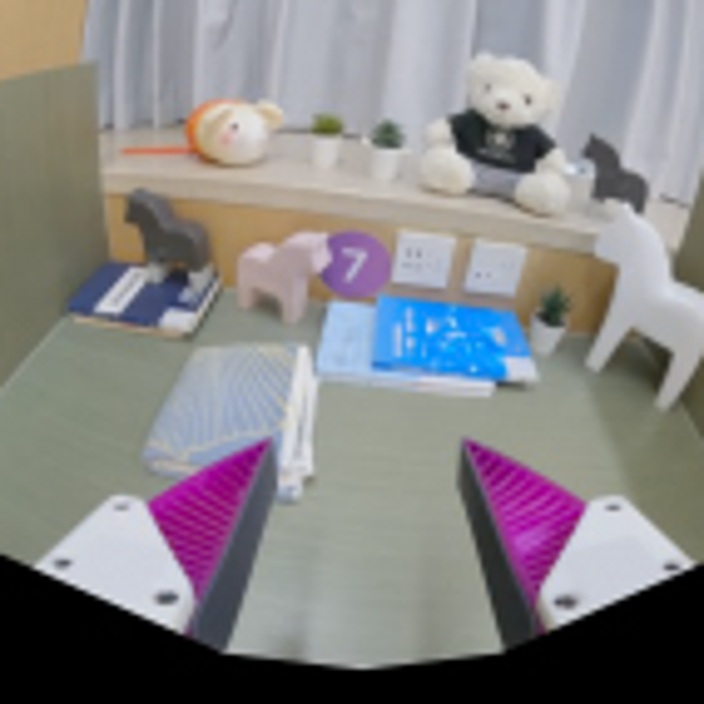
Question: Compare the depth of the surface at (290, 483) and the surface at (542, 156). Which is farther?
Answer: the surface at (542, 156)

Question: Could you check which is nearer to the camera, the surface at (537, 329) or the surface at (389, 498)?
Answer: the surface at (389, 498)

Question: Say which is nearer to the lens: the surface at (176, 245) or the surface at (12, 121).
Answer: the surface at (12, 121)

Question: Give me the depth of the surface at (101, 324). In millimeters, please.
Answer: roughly 608 mm

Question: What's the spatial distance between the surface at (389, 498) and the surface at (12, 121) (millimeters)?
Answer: roughly 659 mm

